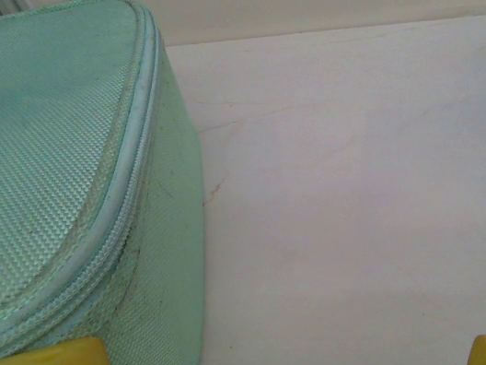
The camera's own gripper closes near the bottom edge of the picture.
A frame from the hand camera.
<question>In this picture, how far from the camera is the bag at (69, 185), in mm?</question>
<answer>104</answer>
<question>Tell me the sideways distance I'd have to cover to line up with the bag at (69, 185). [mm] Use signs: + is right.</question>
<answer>-63</answer>
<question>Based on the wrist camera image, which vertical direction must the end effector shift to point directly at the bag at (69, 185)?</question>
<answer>up</answer>
